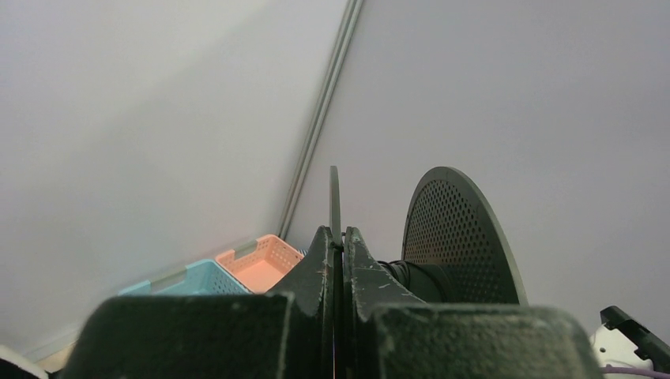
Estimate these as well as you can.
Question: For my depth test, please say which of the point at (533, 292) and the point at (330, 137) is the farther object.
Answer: The point at (330, 137) is further.

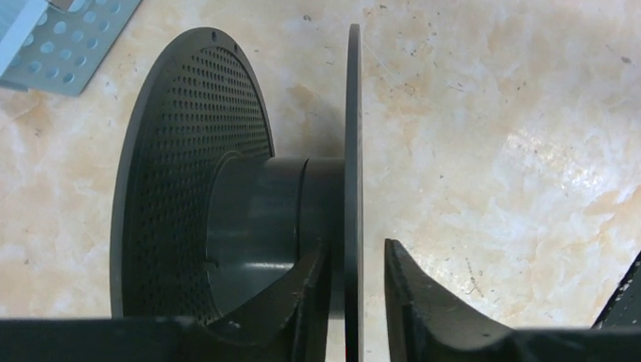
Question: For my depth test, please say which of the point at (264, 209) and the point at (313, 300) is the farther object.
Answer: The point at (264, 209) is further.

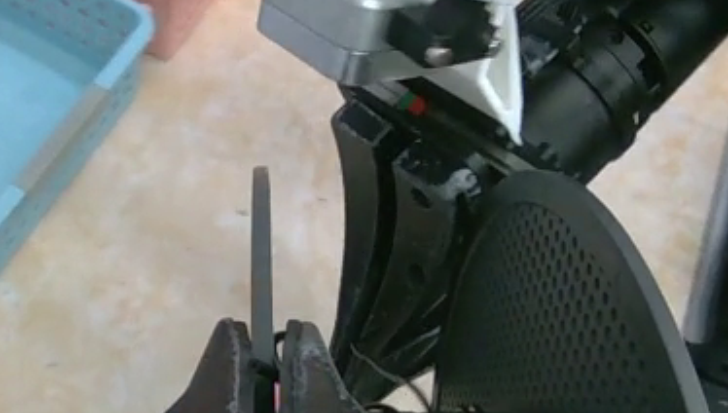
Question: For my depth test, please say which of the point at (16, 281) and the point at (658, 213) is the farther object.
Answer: The point at (658, 213) is further.

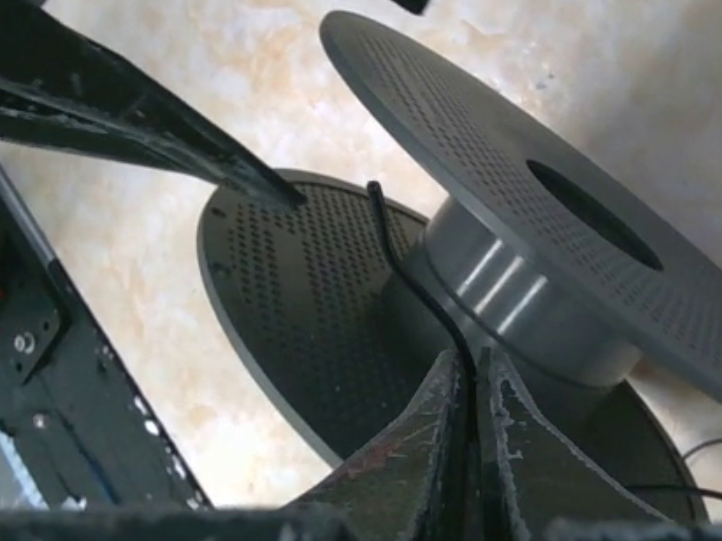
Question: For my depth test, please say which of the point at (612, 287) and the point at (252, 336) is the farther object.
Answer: The point at (252, 336) is further.

